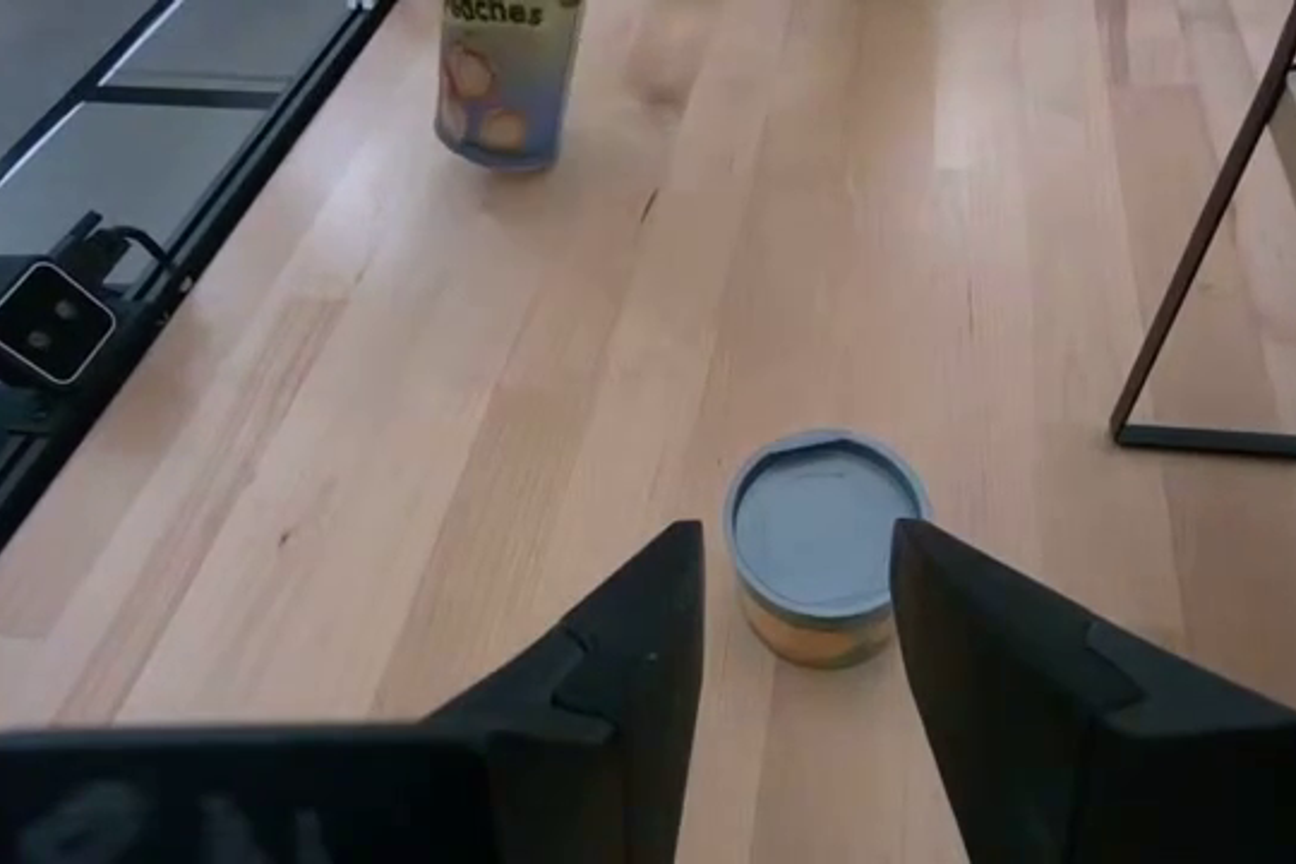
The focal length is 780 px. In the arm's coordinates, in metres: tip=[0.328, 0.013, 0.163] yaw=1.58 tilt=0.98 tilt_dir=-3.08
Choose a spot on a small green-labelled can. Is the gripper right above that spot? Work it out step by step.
Small green-labelled can: pixel (810, 538)
Spot straight below the gripper: (810, 802)
Error right in the image ≈ 0.004 m
Error up in the image ≈ 0.065 m
Image right, in the arm's axes = (cos(yaw), sin(yaw)) = (cos(1.58), sin(1.58)) = (-0.009, 1.000)
Image up, in the arm's axes = (-sin(yaw), cos(yaw)) = (-1.000, -0.009)
Move = error right × image right + error up × image up = 0.004 × (-0.009, 1.000) + 0.065 × (-1.000, -0.009) = (-0.065, 0.003) m
Target = tip + move = (0.328, 0.013) + (-0.065, 0.003) = (0.263, 0.016) m
Length of the move = √((-0.065)² + 0.003²) = 0.065 m
Lined up (within 0.02 m)? 0.065 ≥ 0.02, so no
